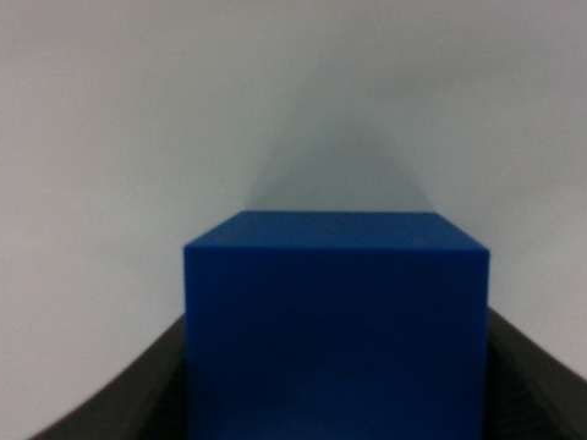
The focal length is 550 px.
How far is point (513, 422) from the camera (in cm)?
8.8
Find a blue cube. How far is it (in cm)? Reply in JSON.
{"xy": [335, 297], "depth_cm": 9.6}
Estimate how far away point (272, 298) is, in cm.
9.6
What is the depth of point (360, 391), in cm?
9.7
